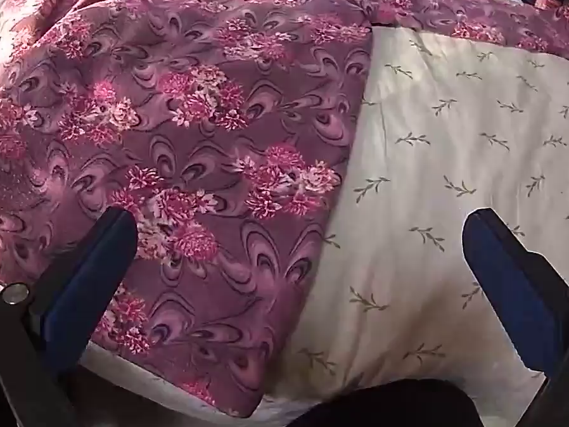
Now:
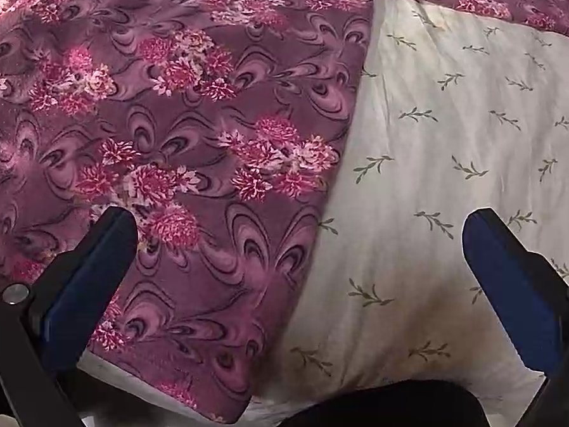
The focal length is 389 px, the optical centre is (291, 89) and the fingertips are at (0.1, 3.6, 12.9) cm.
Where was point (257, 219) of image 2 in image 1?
[268, 236]
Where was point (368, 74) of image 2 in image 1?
[367, 103]
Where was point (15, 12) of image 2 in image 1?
[41, 48]
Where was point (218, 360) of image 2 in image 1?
[234, 360]
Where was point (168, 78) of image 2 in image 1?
[185, 110]
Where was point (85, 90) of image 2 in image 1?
[110, 122]
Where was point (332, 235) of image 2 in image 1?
[335, 249]
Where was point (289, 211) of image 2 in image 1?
[296, 228]
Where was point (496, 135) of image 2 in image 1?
[486, 156]
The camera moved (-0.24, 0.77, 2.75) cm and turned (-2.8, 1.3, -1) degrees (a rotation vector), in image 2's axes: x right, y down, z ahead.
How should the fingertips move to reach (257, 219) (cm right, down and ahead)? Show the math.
In image 1: (268, 236)
Lens distortion: small
Corrected for the turn = (268, 236) rotated by (2.8, -1.3, 1) degrees = (257, 214)
Shift in y = 214 - 219 = -5 px, too small to triangulate
Depth by eye ≈ 19.0 cm
Right of the camera ≈ -1.8 cm
Down from the camera ≈ 6.6 cm
Offset = (right, down, depth) - fingertips = (-1.8, 6.6, 19.0) - (0.1, 3.6, 12.9) = (-1.9, 3.0, 6.1) cm
Would the fingertips close on that exact spot? no
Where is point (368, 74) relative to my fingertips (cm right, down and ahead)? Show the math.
In image 1: (367, 103)
Lens distortion: small
Corrected for the turn = (367, 103) rotated by (2.8, -1.3, 1) degrees = (358, 85)
Shift in y = 85 - 74 = 11 px
Pixels from centre = 85 - 89 = -4 px
Depth = (focal length × move down - pixels from centre × move ahead) / shift = (389 × 0.77 - (-4) × 2.75) / 11 = (299.53 - (-11)) / 11 = 310.53 / 11 = 28.2 cm
Right of the camera = (x - centre x) × depth / focal length = (368 - 291) × 28.2 / 389 = 5.6 cm
Down from the camera = (y - centre y) × depth / focal length = (74 - 89) × 28.2 / 389 = -1.1 cm
Offset = (right, down, depth) - fingertips = (5.6, -1.1, 28.2) - (0.1, 3.6, 12.9) = (5.5, -4.7, 15.3) cm
Would the fingertips close on that exact spot? no
